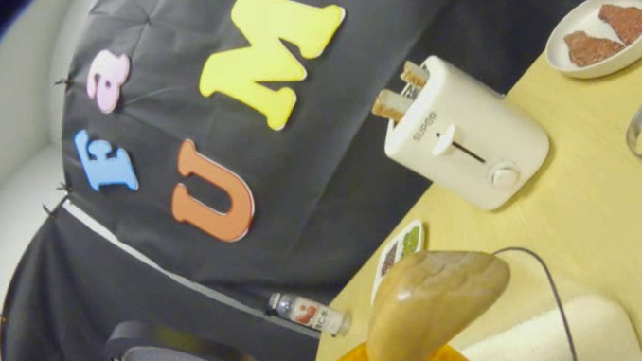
the spoon at (436, 297)-to-bottle at (308, 313) depth gap: 53.2 centimeters
point (517, 118)-to-point (222, 17) depth gap: 38.3 centimeters
point (483, 323)-to-point (513, 63) depth gap: 23.0 centimeters
point (507, 84)-to-point (327, 39) depth gap: 9.1 centimeters
range the spoon at (436, 297) to the bottle at (308, 313): 60.7 centimeters
